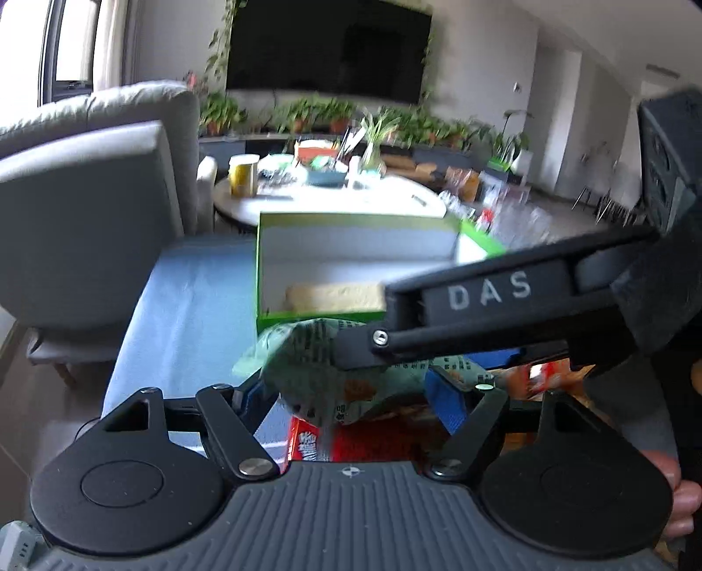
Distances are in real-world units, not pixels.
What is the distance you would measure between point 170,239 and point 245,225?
0.893 feet

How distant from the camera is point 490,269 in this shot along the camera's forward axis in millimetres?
69

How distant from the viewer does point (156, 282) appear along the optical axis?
32.3cm

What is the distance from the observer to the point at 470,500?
0.05 meters

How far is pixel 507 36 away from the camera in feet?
7.14

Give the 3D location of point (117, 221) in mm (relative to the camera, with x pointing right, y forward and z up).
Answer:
(-342, 387, 106)

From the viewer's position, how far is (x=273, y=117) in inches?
81.55

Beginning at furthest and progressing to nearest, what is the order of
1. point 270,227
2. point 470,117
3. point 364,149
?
point 470,117
point 364,149
point 270,227

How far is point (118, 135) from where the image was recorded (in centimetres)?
31.2

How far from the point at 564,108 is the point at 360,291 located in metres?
4.40

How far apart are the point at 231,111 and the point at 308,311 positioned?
2.11 metres

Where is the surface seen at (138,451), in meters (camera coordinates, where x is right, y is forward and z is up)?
(-0.047, 0.056, -0.035)

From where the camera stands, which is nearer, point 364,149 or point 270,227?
point 270,227

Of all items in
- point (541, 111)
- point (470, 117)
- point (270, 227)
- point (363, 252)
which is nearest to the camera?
point (270, 227)

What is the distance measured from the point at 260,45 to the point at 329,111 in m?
0.73

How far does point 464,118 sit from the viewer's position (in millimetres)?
2579

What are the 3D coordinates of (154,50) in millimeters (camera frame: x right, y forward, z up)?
(-1324, 1454, 1639)

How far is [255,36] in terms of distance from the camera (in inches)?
65.91

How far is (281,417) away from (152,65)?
8.052ft

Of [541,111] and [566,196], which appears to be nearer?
[541,111]

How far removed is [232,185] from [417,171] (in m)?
1.80

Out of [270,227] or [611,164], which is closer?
[270,227]

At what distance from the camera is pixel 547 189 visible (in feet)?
11.79
